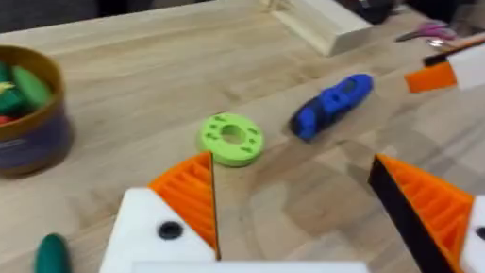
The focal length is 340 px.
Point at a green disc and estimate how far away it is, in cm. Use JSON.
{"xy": [230, 137], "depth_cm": 49.9}
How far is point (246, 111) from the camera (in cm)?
54.5
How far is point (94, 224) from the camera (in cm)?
38.3
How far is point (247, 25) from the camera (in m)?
0.73
